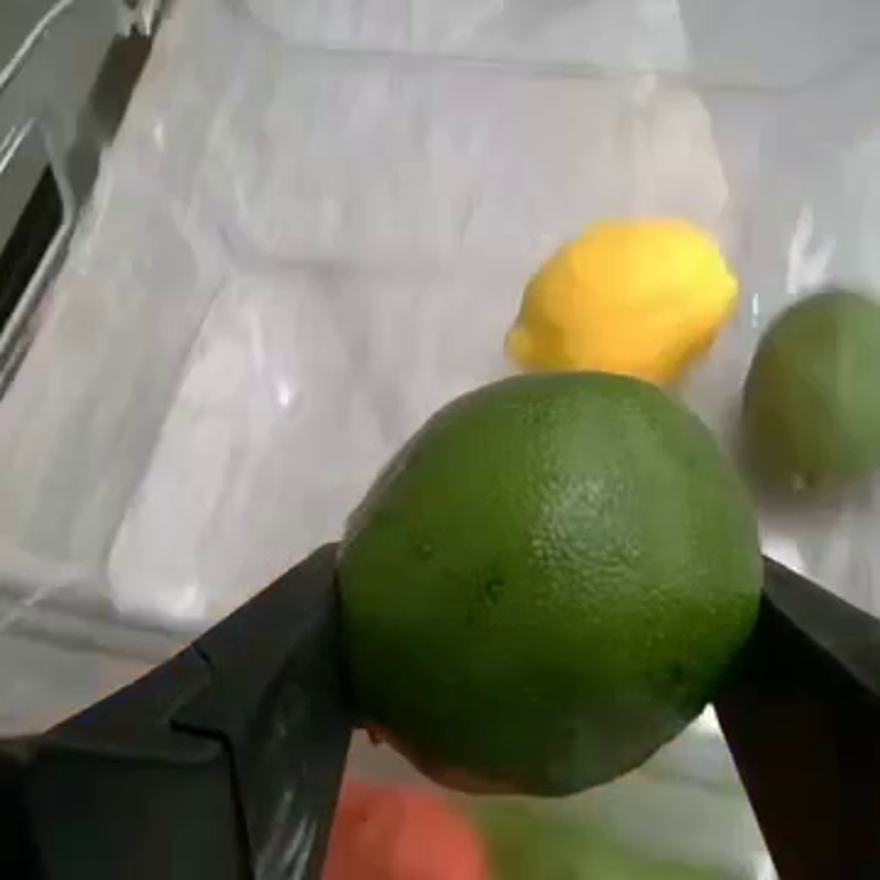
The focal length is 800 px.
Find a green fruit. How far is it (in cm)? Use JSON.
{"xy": [551, 548], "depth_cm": 7.6}
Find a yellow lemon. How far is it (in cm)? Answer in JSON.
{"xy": [631, 294], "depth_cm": 21.5}
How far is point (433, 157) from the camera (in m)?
0.264
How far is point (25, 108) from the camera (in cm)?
27.1
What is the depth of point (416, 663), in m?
0.080
